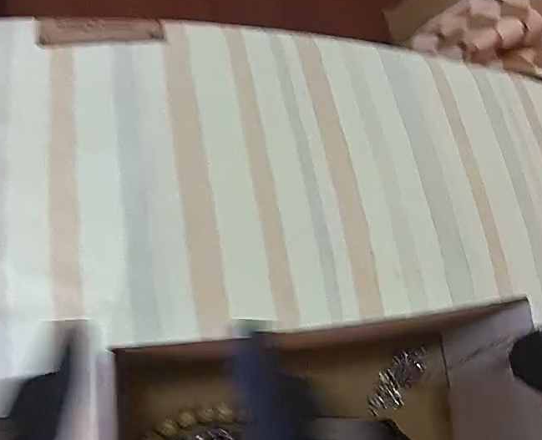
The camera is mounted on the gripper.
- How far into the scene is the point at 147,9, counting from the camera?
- The distance between the camera and the point at 147,9 comes out to 33.4 inches.
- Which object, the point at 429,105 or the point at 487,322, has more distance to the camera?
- Looking at the point at 429,105 and the point at 487,322, the one further back is the point at 429,105.
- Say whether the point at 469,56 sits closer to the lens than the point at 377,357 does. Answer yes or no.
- no
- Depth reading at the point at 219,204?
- The point at 219,204 has a depth from the camera of 10.0 inches.
